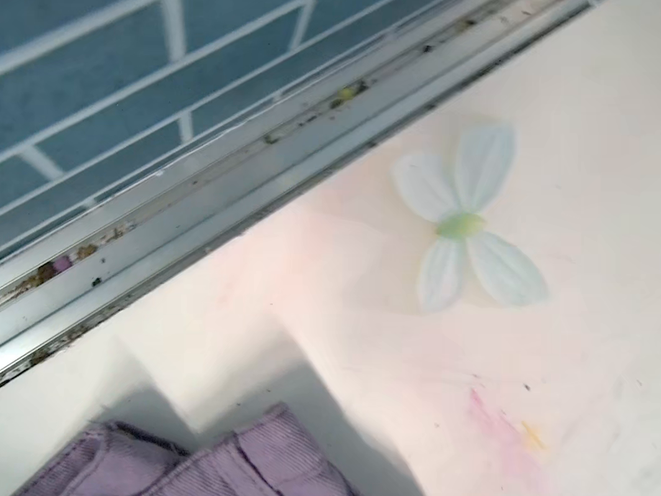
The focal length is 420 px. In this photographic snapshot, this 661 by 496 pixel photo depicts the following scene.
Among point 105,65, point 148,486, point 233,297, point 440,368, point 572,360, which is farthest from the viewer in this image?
point 572,360

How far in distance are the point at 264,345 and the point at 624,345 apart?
9.33 inches

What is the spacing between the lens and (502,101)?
267mm

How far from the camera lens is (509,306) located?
0.825ft

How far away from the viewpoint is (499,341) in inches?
9.72

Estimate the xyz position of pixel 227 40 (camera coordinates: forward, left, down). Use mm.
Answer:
(175, 41, -75)

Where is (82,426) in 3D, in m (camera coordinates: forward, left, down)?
(0.186, 0.115, 0.078)

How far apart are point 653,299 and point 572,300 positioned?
68mm

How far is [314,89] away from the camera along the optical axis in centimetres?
28.1

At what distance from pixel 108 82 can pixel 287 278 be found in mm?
110

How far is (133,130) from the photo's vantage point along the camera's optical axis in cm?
19.5

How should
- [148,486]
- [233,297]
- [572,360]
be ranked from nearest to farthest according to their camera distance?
[148,486] < [233,297] < [572,360]

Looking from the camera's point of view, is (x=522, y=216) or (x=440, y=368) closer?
(x=440, y=368)

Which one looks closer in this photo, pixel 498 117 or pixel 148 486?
pixel 148 486

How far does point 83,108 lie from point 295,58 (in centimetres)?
11.4

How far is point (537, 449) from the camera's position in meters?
0.24

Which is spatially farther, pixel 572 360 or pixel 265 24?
pixel 572 360

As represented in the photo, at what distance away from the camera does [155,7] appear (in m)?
0.13

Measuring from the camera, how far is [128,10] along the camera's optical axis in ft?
0.42

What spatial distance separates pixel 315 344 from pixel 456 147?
0.446 ft

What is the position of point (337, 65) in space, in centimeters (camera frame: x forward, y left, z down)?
(27.8, -0.4, -10.5)

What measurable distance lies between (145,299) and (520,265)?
214mm

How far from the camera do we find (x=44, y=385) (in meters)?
0.18
